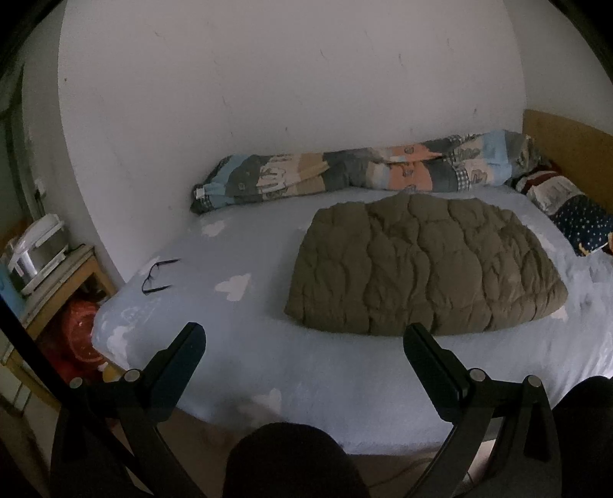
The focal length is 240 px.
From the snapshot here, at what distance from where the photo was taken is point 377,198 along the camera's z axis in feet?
2.74

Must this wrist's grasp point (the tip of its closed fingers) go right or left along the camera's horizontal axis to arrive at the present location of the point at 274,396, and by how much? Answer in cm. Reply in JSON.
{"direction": "left", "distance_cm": 4.5}

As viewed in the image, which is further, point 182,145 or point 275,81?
point 275,81

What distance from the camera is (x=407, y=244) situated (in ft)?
1.25

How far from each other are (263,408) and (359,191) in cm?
83.2

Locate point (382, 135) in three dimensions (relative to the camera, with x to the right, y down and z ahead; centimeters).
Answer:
(45.0, -70.1, 118.8)

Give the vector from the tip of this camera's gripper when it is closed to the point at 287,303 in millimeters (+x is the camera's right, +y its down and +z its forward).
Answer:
(-28, 40, 236)

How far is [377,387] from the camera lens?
0.29 meters

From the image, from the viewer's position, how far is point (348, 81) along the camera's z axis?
103.6 cm

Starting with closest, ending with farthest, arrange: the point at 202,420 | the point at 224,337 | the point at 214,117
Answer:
the point at 202,420 < the point at 224,337 < the point at 214,117

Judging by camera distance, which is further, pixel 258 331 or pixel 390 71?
pixel 390 71

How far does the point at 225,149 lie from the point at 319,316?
4.245ft

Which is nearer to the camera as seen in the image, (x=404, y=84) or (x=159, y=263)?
(x=159, y=263)

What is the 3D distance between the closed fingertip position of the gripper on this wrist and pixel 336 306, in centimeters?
21.9

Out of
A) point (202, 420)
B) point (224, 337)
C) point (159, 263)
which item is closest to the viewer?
point (202, 420)

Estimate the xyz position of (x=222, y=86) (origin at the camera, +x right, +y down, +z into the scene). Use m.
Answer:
(-0.524, -1.070, 1.134)

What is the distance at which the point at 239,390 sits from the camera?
1.044 feet

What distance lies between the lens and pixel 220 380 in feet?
1.10

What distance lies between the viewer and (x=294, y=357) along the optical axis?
0.35 metres

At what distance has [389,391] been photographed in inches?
10.96

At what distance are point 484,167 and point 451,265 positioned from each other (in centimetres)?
75.7

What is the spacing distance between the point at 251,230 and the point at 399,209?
0.49 m

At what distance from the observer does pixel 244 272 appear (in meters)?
0.58

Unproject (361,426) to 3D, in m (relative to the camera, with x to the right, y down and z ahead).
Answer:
(0.075, 0.229, 0.250)

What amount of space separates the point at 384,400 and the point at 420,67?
4.890ft

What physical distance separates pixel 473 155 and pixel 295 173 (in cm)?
80.2

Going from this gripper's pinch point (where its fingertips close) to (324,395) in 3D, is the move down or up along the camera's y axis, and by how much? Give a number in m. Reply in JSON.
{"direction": "down", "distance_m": 0.165}
